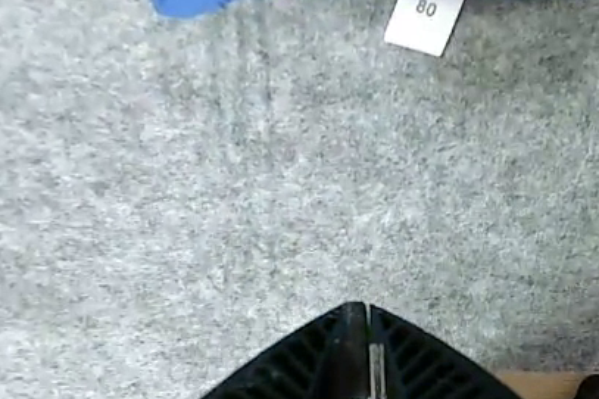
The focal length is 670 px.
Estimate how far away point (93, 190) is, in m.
0.169
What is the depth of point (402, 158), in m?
0.170
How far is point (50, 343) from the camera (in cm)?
19.6
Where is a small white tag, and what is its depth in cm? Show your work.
Pixel: (426, 22)
Edges: (393, 8), (454, 25)
Size in the image = sqrt((454 - 393)**2 + (25 - 8)**2) = 63 px
Real size ~ 1.4 cm
Depth = focal length * real size / size in the image = 670 * 1.4 / 63 = 14.9 cm
